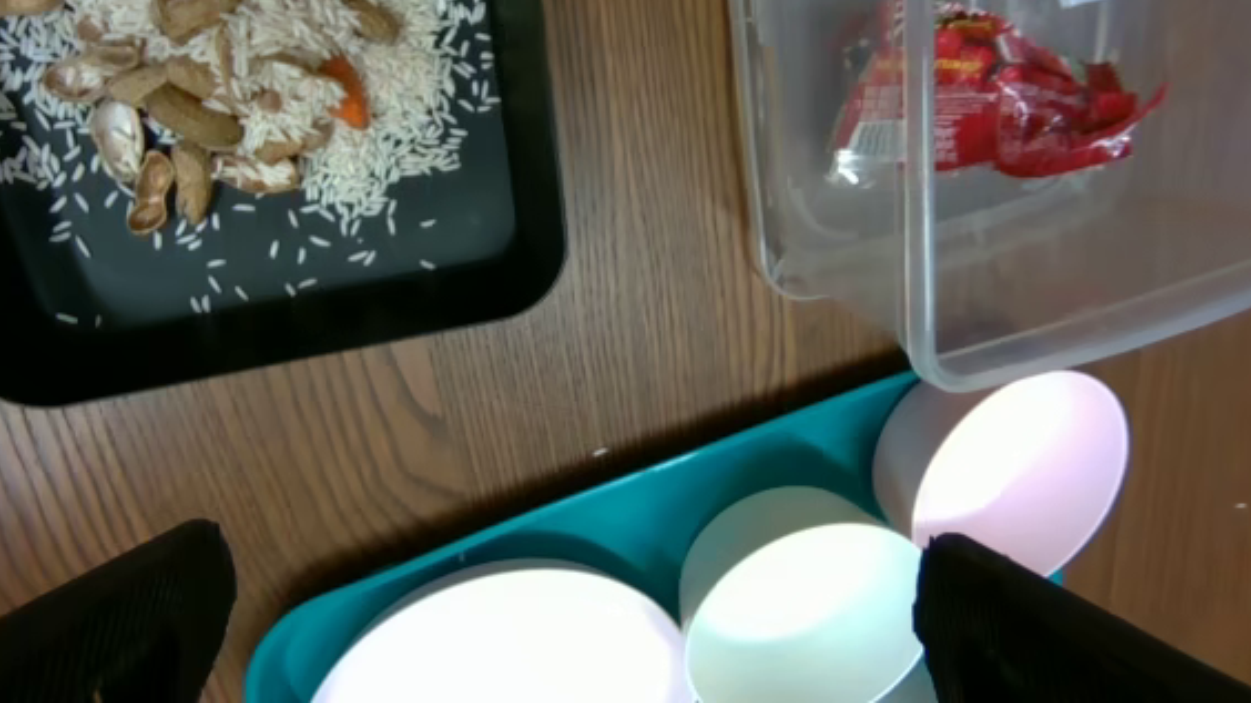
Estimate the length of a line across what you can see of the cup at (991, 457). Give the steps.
Physical span ≈ 12.2 cm
Edges: (883, 432), (1118, 487)
Apparent span = √((1118 − 883)² + (487 − 432)²) = 241 px
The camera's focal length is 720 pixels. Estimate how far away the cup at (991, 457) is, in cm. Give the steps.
Depth = focal length × physical span ÷ apparent span = 720 × 12.2 ÷ 241 = 36.4 cm
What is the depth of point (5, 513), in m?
0.26
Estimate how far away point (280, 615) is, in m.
0.30
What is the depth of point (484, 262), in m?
0.28
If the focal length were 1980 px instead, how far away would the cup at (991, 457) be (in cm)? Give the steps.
Depth = focal length × physical span ÷ apparent span = 1980 × 12.2 ÷ 241 = 100.2 cm
